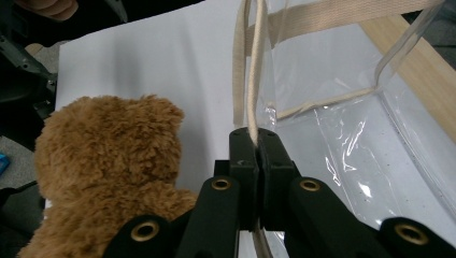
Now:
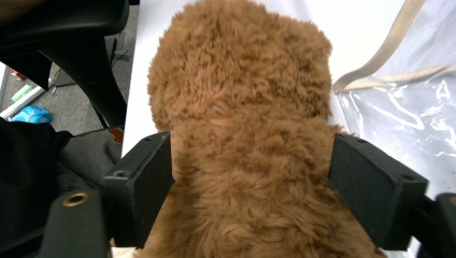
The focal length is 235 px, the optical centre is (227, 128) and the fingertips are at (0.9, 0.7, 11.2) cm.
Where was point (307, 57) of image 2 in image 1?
[138, 142]
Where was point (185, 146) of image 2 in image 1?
[46, 225]
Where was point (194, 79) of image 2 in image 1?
[54, 174]
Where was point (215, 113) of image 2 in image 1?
[65, 199]
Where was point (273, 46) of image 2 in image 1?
[105, 144]
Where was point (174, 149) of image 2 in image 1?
[41, 227]
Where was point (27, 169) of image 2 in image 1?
out of view
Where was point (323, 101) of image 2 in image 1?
[162, 166]
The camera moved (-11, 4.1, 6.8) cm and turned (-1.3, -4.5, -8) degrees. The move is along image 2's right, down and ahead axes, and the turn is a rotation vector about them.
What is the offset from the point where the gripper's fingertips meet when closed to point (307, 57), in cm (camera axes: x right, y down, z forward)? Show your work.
Match in image 1: (138, 142)
Lens distortion: small
Without the rotation = (138, 142) rotated by (1.3, 4.5, 8) degrees = (158, 125)
Disparity in x = 158 - 307 = -149 px
Pixels from centre = 158 - 227 = -69 px
Depth = (focal length · move right - pixels from centre · move ahead) / disparity = (235 · (-11) - (-69) · 6.8) / (-149) = (-2585 - (-469.2)) / (-149) = -2115.8 / (-149) = 14.2 cm
Right of the camera = (x - centre x) · depth / focal length = (307 - 227) · 14.2 / 235 = 4.8 cm
Down from the camera = (y - centre y) · depth / focal length = (57 - 128) · 14.2 / 235 = -4.3 cm
From the fingertips = (right, down, depth) - fingertips = (4.8, -4.3, 14.2) - (0.9, 0.7, 11.2) = (3.9, -5.0, 3.0) cm
Between the fingers? no
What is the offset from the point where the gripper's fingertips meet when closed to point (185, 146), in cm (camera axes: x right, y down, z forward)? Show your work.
Match in image 1: (46, 225)
Lens distortion: small
Without the rotation = (46, 225) rotated by (1.3, 4.5, 8) degrees = (65, 190)
Disparity in x = 65 - 185 = -120 px
Pixels from centre = 65 - 227 = -162 px
Depth = (focal length · move right - pixels from centre · move ahead) / disparity = (235 · (-11) - (-162) · 6.8) / (-120) = (-2585 - (-1101.6)) / (-120) = -1483.4 / (-120) = 12.4 cm
Right of the camera = (x - centre x) · depth / focal length = (185 - 227) · 12.4 / 235 = -2.2 cm
Down from the camera = (y - centre y) · depth / focal length = (146 - 128) · 12.4 / 235 = 0.9 cm
From the fingertips = (right, down, depth) - fingertips = (-2.2, 0.9, 12.4) - (0.9, 0.7, 11.2) = (-3.1, 0.2, 1.2) cm
Between the fingers? maybe
